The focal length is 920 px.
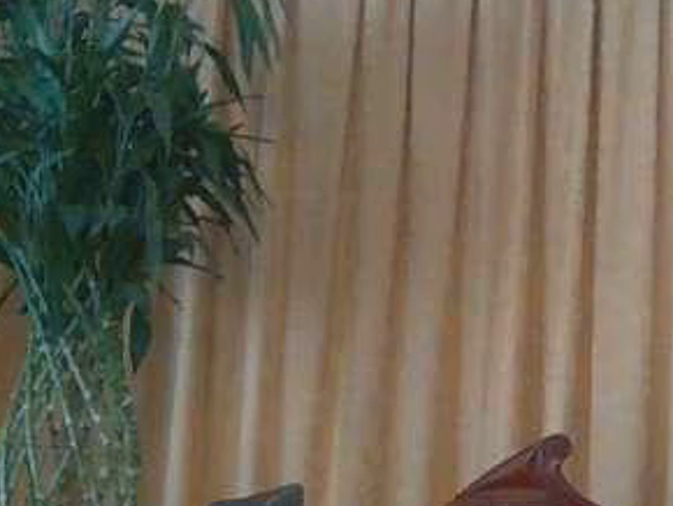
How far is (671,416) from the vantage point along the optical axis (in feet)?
7.674

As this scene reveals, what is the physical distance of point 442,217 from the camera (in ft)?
8.369

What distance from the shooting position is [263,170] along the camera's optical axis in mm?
2659

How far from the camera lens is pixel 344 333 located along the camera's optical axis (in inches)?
101.47

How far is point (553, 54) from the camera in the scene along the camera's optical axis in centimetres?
253.1

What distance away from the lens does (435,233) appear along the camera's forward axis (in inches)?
100.36

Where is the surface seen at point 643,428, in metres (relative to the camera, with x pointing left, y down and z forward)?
(-0.823, 0.470, 2.348)

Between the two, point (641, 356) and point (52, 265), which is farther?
point (641, 356)

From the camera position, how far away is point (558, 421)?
2.375 m

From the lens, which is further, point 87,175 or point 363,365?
point 363,365

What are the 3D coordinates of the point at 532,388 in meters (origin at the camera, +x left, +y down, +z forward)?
(-0.535, 0.370, 2.439)

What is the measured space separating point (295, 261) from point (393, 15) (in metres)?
0.757

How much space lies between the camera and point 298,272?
261.9 cm

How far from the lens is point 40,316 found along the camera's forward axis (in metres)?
1.916

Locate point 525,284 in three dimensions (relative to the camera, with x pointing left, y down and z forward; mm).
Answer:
(-521, 85, 2469)

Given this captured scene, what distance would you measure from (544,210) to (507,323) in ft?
1.091

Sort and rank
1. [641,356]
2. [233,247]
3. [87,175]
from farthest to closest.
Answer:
[233,247], [641,356], [87,175]

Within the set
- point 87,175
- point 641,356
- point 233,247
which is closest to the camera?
point 87,175

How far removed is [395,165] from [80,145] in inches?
37.46

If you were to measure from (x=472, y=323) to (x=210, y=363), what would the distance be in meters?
0.748

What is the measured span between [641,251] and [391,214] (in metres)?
0.703

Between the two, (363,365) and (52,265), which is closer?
(52,265)

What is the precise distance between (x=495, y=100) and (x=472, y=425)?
0.911 m
